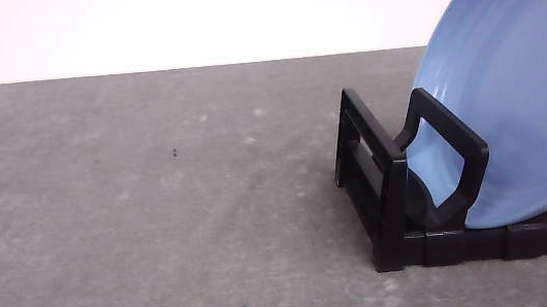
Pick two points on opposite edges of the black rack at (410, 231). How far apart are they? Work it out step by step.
True span ≈ 11.7 cm
Edges: (431, 96), (447, 264)
Span in pixels = sqrt((447 - 431)^2 + (264 - 96)^2) = 169 px
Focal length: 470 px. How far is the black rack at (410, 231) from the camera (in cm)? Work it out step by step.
Distance from the camera = focal length * true span / span in pixels = 470 * 11.7 / 169 = 32.5 cm
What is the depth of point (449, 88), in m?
0.374
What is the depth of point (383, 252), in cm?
29.5
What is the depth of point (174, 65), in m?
0.698
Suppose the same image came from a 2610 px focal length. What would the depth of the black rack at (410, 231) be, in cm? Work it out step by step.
Distance from the camera = focal length * true span / span in pixels = 2610 * 11.7 / 169 = 180.7 cm
